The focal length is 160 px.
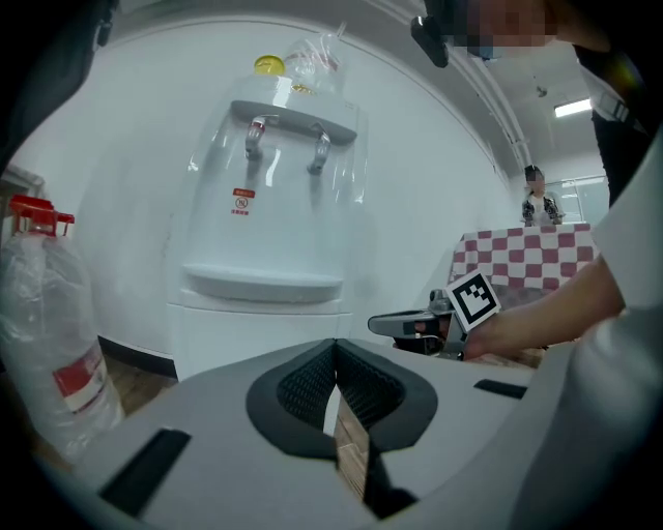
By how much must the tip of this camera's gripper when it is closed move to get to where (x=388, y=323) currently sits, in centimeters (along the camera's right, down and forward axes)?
(7.9, 3.8, 11.4)

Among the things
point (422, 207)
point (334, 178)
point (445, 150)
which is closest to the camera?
point (334, 178)

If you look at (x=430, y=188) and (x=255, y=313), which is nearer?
(x=255, y=313)

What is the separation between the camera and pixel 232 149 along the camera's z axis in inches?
7.83

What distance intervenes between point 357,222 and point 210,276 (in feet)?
0.776

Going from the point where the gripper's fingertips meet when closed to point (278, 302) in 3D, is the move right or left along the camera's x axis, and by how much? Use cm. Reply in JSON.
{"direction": "left", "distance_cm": 8.5}

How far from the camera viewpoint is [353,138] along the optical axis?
0.846ft

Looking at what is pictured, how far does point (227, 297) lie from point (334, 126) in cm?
33.9

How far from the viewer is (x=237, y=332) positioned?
19.5 cm

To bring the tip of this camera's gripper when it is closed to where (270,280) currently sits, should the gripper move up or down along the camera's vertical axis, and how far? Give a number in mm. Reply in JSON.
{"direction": "up", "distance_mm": 34}

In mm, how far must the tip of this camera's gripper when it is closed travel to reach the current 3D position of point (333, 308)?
140

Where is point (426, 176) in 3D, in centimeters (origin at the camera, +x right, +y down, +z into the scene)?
(53.6, -50.4, 74.6)

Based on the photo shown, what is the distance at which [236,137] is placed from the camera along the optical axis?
0.643ft

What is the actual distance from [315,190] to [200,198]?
0.187 metres

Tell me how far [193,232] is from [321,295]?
212 mm

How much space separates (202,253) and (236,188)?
113mm

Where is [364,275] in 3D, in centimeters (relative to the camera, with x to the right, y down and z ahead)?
(12.6, 4.6, 61.1)

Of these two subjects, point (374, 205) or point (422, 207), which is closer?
point (374, 205)

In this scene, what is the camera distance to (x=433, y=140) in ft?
2.608

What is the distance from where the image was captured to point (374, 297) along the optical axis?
0.634m

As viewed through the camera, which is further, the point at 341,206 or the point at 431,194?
the point at 431,194

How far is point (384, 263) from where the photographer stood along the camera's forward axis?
2.124ft

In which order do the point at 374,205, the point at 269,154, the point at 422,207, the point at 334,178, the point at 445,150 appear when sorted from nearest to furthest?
the point at 269,154, the point at 334,178, the point at 374,205, the point at 422,207, the point at 445,150

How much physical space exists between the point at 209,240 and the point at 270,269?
105mm

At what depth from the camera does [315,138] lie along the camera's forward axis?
25.4 cm

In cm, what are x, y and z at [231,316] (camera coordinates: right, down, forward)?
(-14.1, 7.3, 19.0)

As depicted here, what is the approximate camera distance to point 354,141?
0.260 meters
